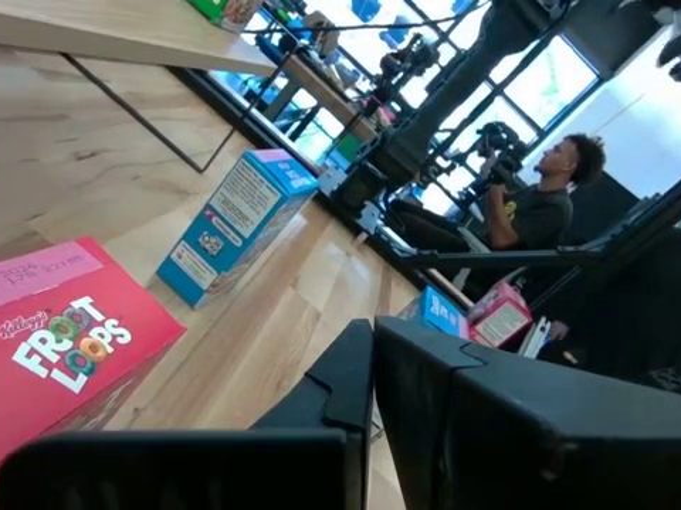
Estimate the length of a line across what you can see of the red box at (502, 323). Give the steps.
Actual size ≈ 6.7 cm
Endpoints: (479, 300), (515, 336)
Size in the image = √((515 − 479)² + (336 − 300)²) = 51 px
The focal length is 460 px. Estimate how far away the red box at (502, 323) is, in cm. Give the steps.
Distance = focal length × actual size / size in the image = 460 × 6.7 / 51 = 60.4 cm
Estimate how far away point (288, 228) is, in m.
0.587
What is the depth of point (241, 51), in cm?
39.7
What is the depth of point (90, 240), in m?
0.142
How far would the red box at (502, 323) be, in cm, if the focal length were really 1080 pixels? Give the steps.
Distance = focal length × actual size / size in the image = 1080 × 6.7 / 51 = 141.9 cm
